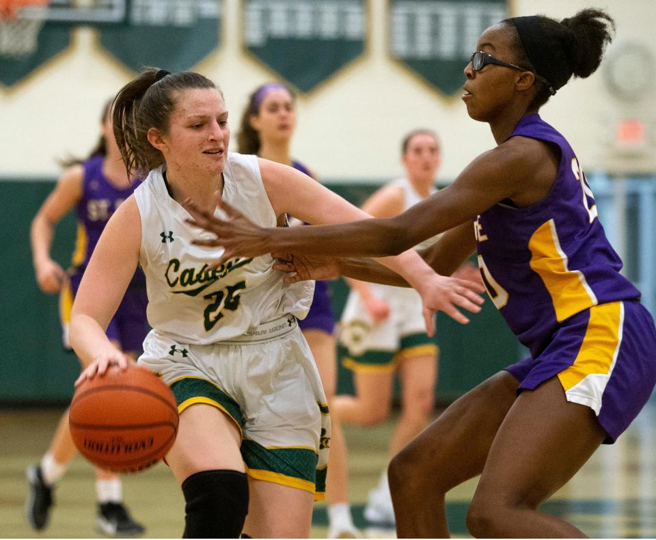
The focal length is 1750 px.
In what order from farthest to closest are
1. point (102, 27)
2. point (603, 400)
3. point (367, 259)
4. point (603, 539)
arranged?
point (102, 27)
point (603, 539)
point (367, 259)
point (603, 400)

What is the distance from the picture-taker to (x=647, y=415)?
18274mm

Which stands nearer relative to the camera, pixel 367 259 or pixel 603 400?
pixel 603 400

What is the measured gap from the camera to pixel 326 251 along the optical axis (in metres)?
4.78

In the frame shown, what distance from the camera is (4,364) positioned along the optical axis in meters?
17.2

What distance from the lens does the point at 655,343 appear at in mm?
5032

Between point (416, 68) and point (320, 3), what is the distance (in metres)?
1.27

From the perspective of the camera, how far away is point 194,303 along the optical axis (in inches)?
208

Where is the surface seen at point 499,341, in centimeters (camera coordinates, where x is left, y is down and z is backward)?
(-171, 71, -1747)

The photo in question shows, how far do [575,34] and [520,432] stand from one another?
121cm

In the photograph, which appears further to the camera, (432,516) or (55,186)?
(55,186)

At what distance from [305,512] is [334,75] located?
46.0ft

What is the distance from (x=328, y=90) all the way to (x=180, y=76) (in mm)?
13794

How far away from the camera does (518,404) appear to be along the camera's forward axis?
486cm

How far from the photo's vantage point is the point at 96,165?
10.2 meters

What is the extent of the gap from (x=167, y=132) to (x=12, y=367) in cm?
1229

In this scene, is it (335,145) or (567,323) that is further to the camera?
(335,145)

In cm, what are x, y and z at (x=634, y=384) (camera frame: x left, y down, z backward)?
(-85, 32, -485)

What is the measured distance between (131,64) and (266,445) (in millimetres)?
13810

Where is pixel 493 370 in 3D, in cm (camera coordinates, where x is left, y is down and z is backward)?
(-165, 100, -1741)

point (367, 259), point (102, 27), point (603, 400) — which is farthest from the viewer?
point (102, 27)

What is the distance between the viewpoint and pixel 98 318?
5.07 meters

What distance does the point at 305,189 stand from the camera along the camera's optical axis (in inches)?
211
